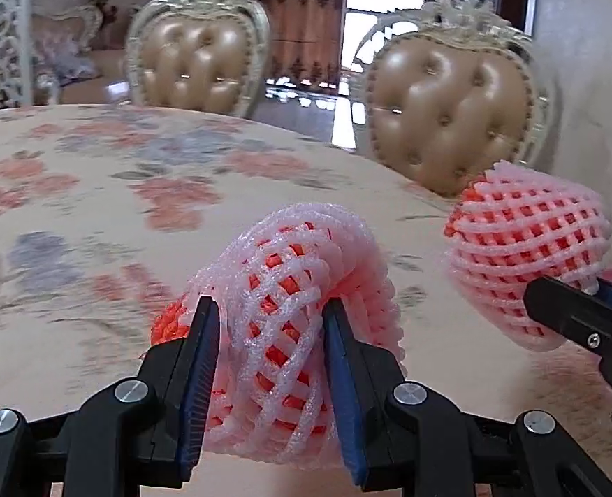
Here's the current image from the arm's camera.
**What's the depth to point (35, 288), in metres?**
The depth is 0.306 metres.

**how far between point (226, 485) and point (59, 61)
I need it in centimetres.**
Straight line: 332.6 centimetres.

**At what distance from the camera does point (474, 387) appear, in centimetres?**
Depth: 27.3 centimetres.

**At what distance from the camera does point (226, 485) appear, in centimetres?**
I'd say 19.6 centimetres.

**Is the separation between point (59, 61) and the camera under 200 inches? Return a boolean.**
True

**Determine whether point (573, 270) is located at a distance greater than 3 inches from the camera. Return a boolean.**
True

